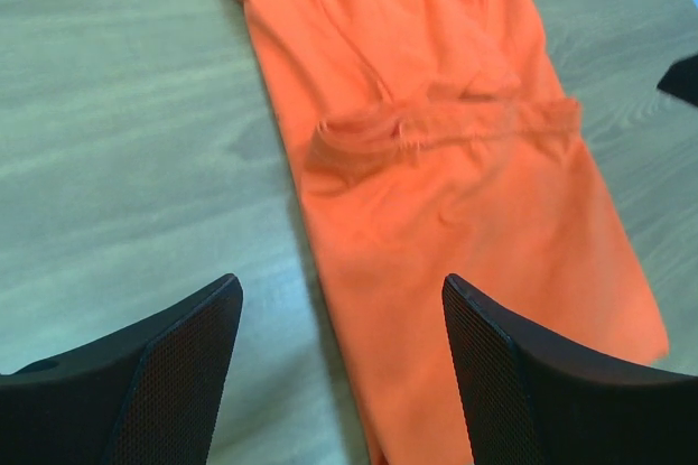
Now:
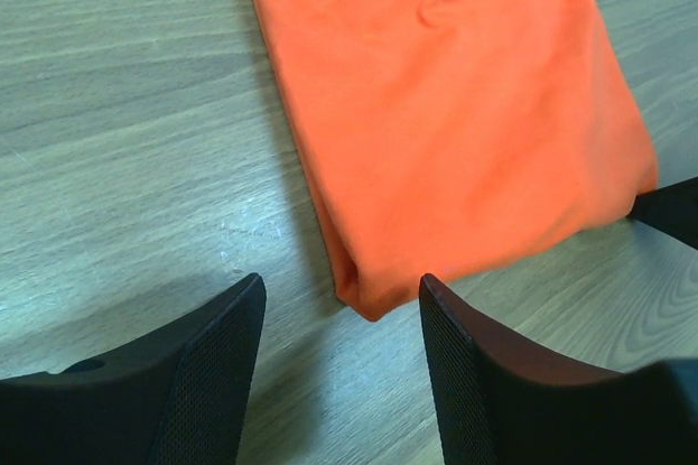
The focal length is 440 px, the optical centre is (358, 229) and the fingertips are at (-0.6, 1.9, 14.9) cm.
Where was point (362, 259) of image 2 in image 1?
[394, 455]
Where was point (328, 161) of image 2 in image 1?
[364, 361]
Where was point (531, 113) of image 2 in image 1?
[540, 291]
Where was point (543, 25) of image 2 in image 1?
[550, 199]
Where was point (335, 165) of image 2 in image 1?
[370, 365]
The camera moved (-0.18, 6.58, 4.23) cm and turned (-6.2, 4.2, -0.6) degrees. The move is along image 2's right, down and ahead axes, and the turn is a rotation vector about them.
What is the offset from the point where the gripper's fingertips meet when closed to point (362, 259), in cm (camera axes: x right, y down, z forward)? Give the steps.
Same point in image 1: (394, 455)
Lens distortion: small
With the camera's turn undone = (394, 455) rotated by (6.2, -4.2, 0.6) degrees = (359, 397)
Shift in y = 397 - 259 = 138 px
Pixels from centre = 397 - 229 = 168 px
Depth = (focal length * move down - pixels from centre * move ahead) / shift = (440 * 6.58 - 168 * 4.23) / 138 = (2895.2 - 710.64) / 138 = 2184.56 / 138 = 15.8 cm
Right of the camera = (x - centre x) * depth / focal length = (362 - 358) * 15.8 / 440 = 0.1 cm
Down from the camera = (y - centre y) * depth / focal length = (259 - 229) * 15.8 / 440 = 1.1 cm
Offset = (right, down, depth) - fingertips = (0.1, 1.1, 15.8) - (-0.6, 1.9, 14.9) = (0.7, -0.8, 0.9) cm
Between the fingers? maybe
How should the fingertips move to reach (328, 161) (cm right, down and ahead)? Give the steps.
Same point in image 1: (364, 361)
Lens distortion: small
With the camera's turn undone = (364, 361) rotated by (6.2, -4.2, 0.6) degrees = (331, 311)
Shift in y = 311 - 161 = 150 px
Pixels from centre = 311 - 229 = 82 px
Depth = (focal length * move down - pixels from centre * move ahead) / shift = (440 * 6.58 - 82 * 4.23) / 150 = (2895.2 - 346.86) / 150 = 2548.34 / 150 = 17.0 cm
Right of the camera = (x - centre x) * depth / focal length = (328 - 358) * 17.0 / 440 = -1.2 cm
Down from the camera = (y - centre y) * depth / focal length = (161 - 229) * 17.0 / 440 = -2.6 cm
Offset = (right, down, depth) - fingertips = (-1.2, -2.6, 17.0) - (-0.6, 1.9, 14.9) = (-0.6, -4.5, 2.1) cm
Between the fingers? no
